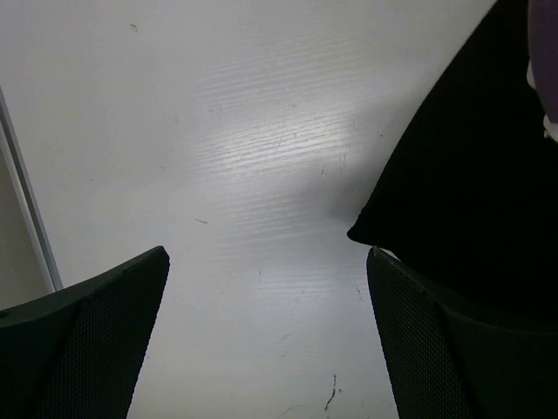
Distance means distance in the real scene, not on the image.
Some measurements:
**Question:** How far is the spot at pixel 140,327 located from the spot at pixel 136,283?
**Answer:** 1.7cm

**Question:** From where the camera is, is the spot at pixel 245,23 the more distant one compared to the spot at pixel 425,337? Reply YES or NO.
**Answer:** YES

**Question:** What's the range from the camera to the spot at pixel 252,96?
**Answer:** 26.6cm

